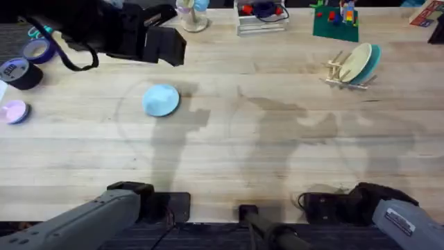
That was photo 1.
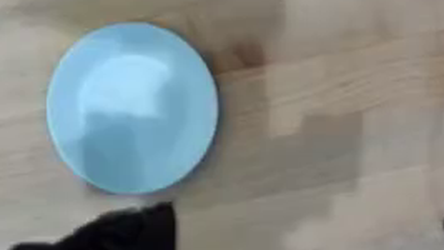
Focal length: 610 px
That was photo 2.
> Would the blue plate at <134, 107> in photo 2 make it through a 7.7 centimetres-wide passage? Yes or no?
no
